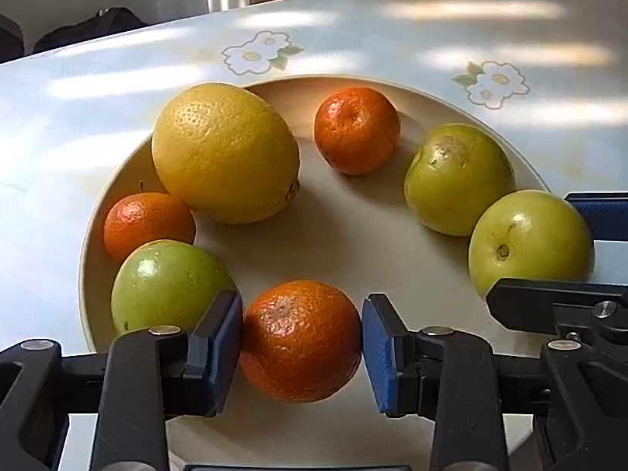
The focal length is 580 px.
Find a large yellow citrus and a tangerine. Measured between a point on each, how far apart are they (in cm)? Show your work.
Large yellow citrus: pixel (225, 151), depth ≈ 21.6 cm
Tangerine: pixel (302, 330), depth ≈ 14.9 cm
Offset across the image ≈ 5.7 cm
Depth offset = 21.6 − 14.9 = 6.7 cm
Total distance = √(offset across the image² + depth offset²) = √(5.7² + 6.7²) = 8.8 cm
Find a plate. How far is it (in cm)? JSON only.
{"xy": [346, 232], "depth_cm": 24.9}
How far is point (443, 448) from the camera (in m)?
0.06
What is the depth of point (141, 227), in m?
0.21
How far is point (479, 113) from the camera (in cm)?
30.6
